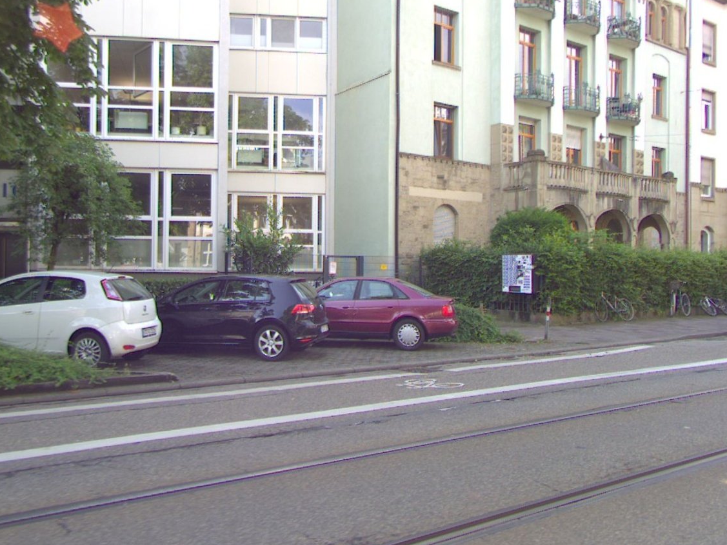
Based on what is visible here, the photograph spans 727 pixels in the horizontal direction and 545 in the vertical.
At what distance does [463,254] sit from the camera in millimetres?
20176

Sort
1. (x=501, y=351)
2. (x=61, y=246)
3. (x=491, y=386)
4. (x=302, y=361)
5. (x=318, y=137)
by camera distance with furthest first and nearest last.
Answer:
(x=318, y=137), (x=61, y=246), (x=501, y=351), (x=302, y=361), (x=491, y=386)

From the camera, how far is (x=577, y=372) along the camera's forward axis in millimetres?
9990

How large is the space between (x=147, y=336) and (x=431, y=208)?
52.3 ft

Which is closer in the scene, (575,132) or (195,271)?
(195,271)

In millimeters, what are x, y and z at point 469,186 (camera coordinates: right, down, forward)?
(3976, -3198, 25151)

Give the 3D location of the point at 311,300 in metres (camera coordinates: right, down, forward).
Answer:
(-0.92, 0.48, 11.18)

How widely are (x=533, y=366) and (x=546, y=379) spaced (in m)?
1.43

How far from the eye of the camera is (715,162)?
124 ft

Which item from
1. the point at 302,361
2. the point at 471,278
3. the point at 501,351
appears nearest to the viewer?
the point at 302,361

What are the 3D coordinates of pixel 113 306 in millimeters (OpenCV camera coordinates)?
(-3711, 486, 9068)

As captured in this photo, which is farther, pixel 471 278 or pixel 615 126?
pixel 615 126

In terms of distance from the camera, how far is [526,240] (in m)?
19.4

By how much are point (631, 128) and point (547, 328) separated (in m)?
18.7

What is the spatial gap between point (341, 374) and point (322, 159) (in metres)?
16.5

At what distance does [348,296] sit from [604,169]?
58.5ft

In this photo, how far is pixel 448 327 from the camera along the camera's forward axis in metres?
13.0

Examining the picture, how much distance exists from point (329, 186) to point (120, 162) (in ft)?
29.8

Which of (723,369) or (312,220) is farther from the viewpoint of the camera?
(312,220)

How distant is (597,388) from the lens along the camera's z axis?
846 cm

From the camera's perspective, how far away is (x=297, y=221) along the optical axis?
30273 mm

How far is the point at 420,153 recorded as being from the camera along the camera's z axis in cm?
2348

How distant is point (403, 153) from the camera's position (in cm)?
2292
